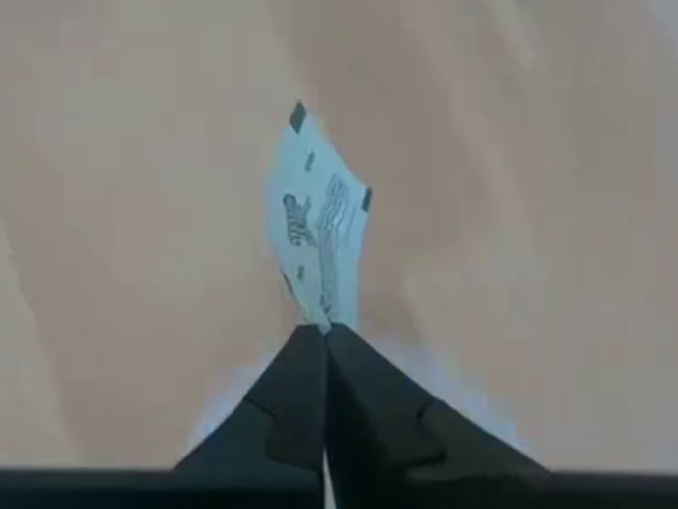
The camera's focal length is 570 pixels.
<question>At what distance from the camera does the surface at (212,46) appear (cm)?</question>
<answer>Around 23.1 cm</answer>
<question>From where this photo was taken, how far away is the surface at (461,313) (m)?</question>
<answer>Around 0.225 m</answer>
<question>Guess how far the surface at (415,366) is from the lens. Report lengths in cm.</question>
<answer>Around 22.1 cm</answer>
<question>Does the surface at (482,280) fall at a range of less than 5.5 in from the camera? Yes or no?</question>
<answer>No</answer>
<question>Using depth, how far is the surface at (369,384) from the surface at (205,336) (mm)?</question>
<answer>Around 149 mm</answer>
